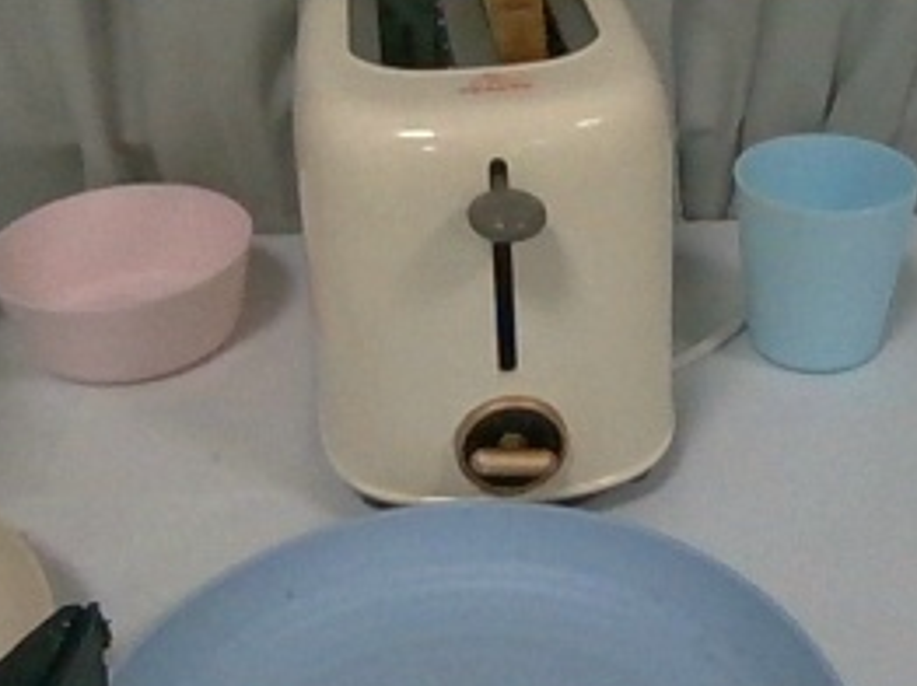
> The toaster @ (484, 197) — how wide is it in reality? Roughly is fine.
About 13 cm across.
